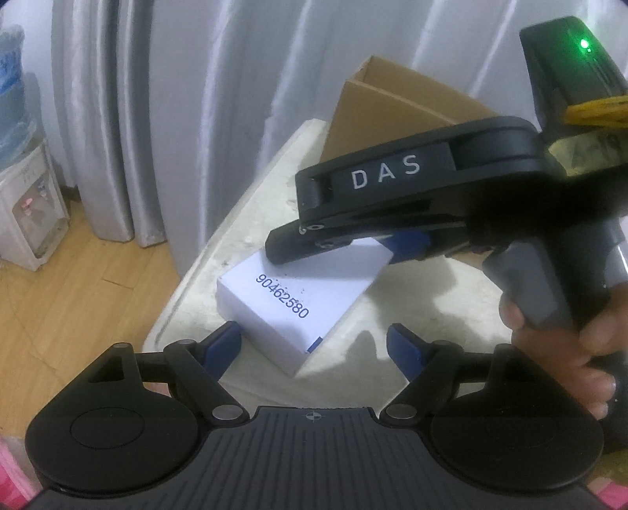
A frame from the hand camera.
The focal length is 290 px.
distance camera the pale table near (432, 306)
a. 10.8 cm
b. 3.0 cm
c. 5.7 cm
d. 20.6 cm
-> d.
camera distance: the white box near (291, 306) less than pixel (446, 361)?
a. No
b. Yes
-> a.
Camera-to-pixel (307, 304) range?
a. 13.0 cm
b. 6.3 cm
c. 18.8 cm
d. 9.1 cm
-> a.
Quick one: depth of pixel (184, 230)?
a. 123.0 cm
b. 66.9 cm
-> b.
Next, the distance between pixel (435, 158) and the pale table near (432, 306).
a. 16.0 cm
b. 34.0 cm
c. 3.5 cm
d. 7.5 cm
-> a.
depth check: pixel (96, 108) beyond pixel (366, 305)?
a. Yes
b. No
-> a.
